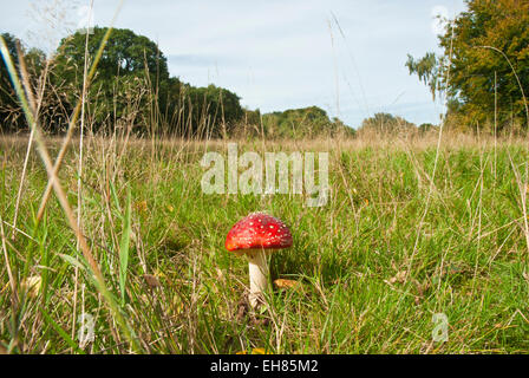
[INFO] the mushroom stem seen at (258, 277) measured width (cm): 2.3
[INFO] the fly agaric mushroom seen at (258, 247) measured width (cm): 8.4
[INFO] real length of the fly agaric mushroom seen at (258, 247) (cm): 12.4
